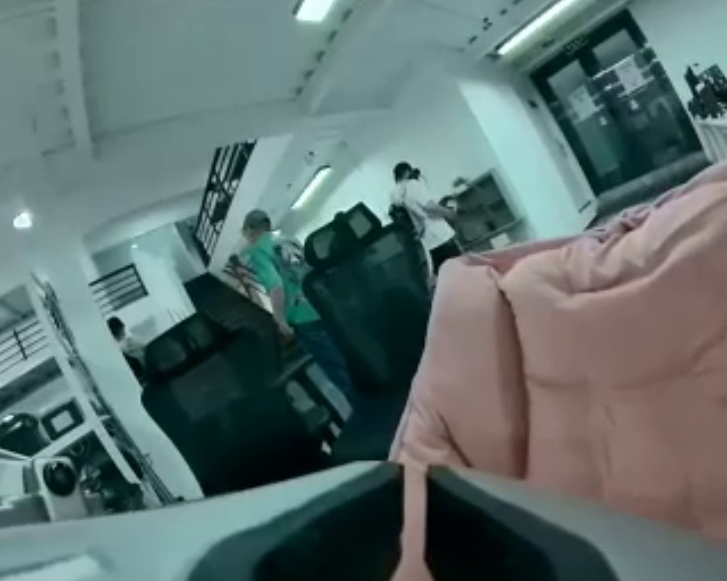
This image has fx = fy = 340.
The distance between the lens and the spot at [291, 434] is 124.2 cm.
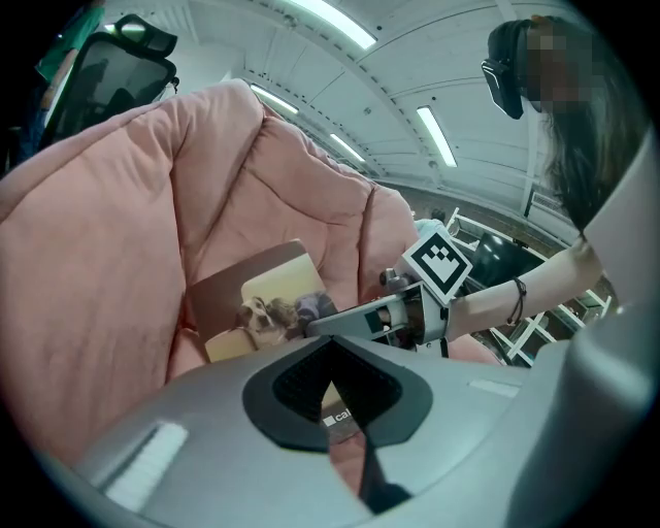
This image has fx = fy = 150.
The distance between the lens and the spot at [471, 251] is 195.2 cm.
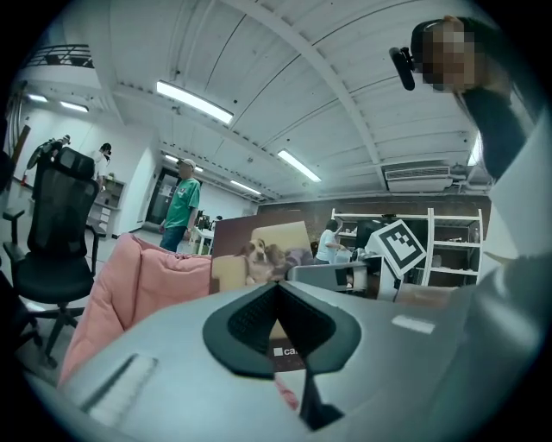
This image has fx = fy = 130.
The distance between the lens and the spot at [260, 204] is 521.7 cm.
